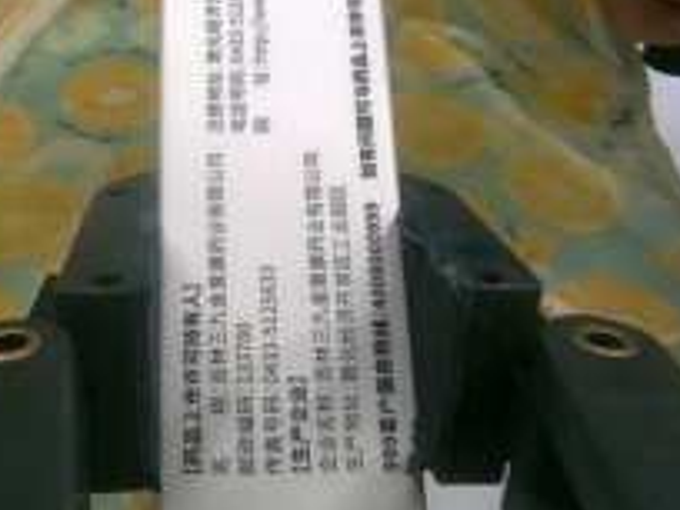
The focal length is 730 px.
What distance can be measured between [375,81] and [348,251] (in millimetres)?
27

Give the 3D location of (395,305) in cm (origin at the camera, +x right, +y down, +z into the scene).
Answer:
(0.7, 0.7, 9.9)

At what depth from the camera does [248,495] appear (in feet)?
0.302

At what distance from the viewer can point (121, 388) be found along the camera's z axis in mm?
81

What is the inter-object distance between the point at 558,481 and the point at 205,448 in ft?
0.140

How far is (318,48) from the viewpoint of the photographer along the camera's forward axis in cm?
10.9

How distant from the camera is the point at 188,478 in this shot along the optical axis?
9.1cm

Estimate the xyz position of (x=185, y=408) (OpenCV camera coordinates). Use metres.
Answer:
(-0.021, 0.020, 0.094)

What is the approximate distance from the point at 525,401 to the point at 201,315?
0.043 meters

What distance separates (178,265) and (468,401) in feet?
0.140

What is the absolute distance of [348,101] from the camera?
0.108m

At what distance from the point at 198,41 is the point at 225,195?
2.4cm

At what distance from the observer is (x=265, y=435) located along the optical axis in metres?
0.094

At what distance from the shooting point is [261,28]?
108mm

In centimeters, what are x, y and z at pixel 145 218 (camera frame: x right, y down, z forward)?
(-2.7, -0.5, 9.8)

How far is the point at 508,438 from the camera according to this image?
0.089m

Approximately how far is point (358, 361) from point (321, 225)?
2.0cm

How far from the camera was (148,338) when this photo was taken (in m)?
0.083
